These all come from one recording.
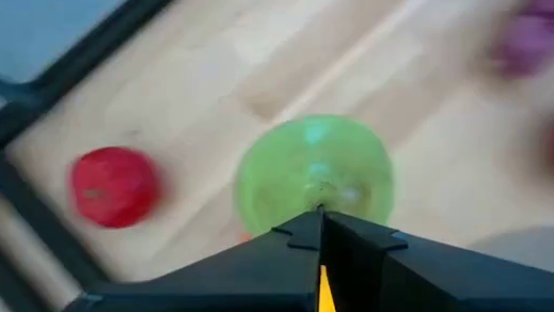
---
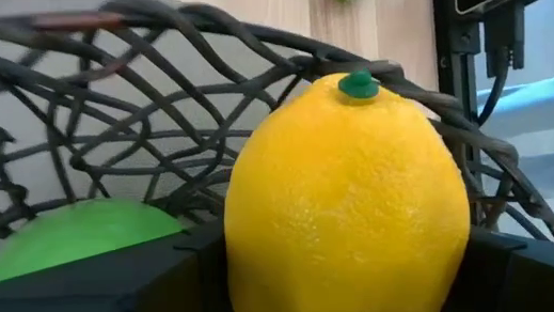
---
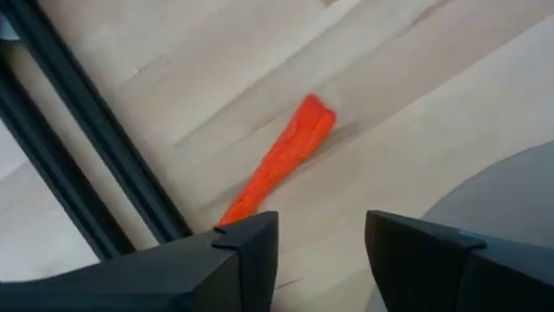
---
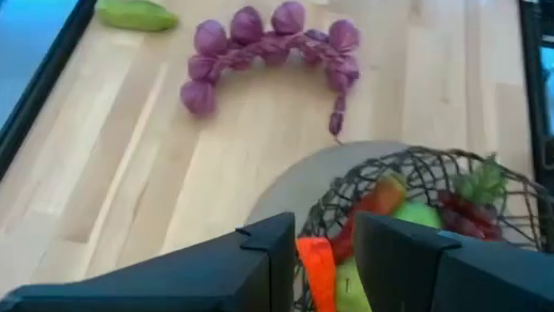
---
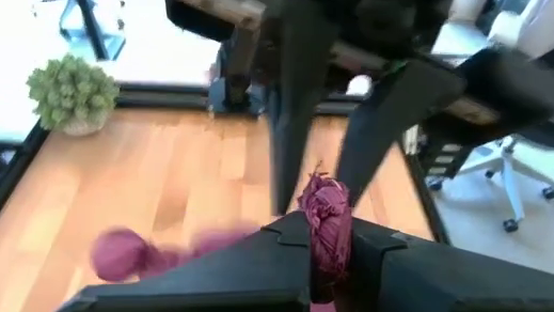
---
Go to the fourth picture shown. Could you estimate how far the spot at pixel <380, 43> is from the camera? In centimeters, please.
Close to 57.0 cm.
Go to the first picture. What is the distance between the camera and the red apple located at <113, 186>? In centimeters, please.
Maybe 25.4 cm.
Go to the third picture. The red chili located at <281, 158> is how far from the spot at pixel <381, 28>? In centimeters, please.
Straight line: 11.9 cm.
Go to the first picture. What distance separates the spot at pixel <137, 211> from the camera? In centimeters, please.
I'd estimate 26.5 cm.
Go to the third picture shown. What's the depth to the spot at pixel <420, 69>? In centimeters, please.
Somewhere near 25.1 cm.
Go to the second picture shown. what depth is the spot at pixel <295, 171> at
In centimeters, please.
Maybe 6.6 cm.
